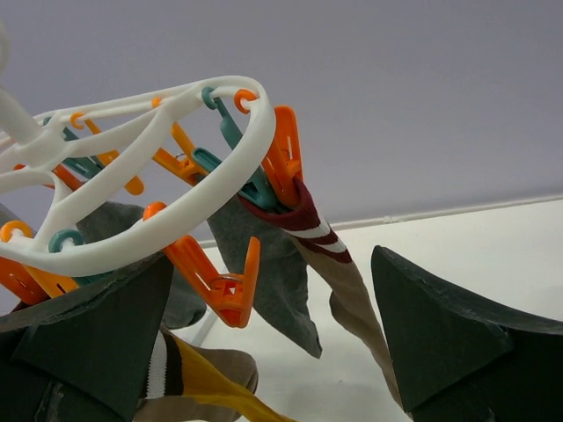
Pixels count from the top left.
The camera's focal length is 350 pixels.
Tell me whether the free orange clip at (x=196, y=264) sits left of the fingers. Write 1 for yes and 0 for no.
1
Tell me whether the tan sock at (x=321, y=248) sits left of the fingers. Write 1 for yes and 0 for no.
0
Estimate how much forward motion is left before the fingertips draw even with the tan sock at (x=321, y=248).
Roughly 39 millimetres.
